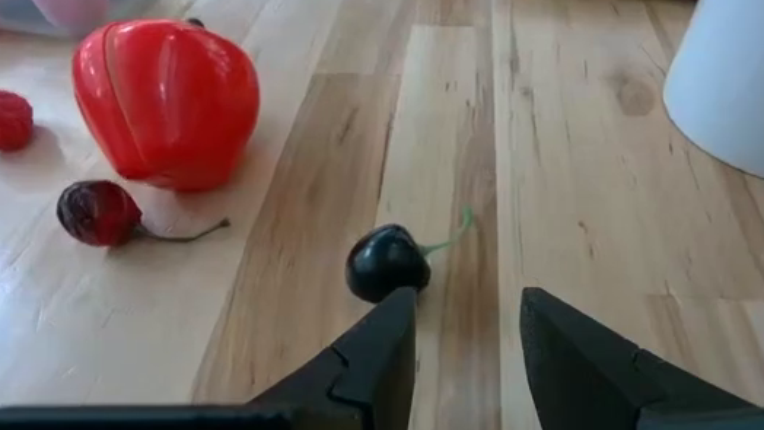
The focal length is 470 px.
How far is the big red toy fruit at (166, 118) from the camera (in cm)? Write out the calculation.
Actual size ~ 5.6 cm
Endpoints: (166, 19), (166, 185)
Apparent size = 185 - 19 = 166 px
Depth = focal length * actual size / apparent size = 470 * 5.6 / 166 = 15.9 cm
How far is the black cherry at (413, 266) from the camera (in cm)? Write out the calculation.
Actual size ~ 2.0 cm
Endpoints: (404, 227), (420, 291)
Apparent size = sqrt((420 - 404)**2 + (291 - 227)**2) = 66 px
Depth = focal length * actual size / apparent size = 470 * 2.0 / 66 = 14.2 cm
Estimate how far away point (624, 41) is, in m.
0.249
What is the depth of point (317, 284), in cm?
15.6
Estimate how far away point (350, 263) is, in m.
0.142
